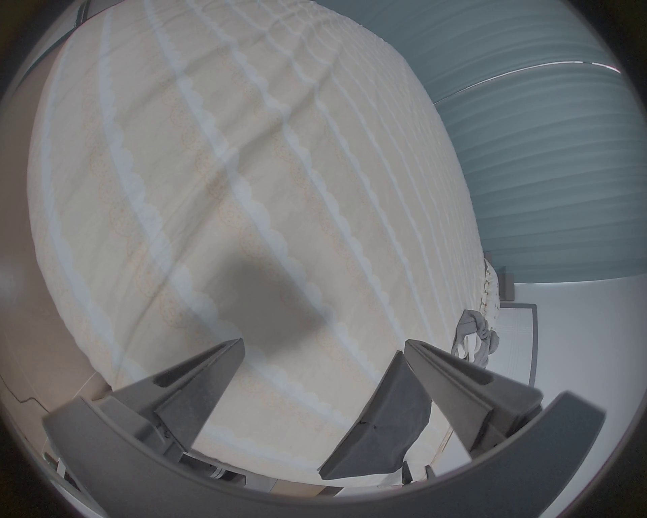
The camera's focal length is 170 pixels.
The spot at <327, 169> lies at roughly 18.4cm from the camera.
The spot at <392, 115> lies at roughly 30.3cm from the camera.
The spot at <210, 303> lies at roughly 11.2cm from the camera.
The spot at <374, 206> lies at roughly 22.8cm from the camera.
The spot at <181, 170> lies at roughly 10.1cm from the camera.
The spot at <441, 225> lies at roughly 40.3cm from the camera.
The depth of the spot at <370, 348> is 21.2cm.
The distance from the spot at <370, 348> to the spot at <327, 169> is 22.8cm.
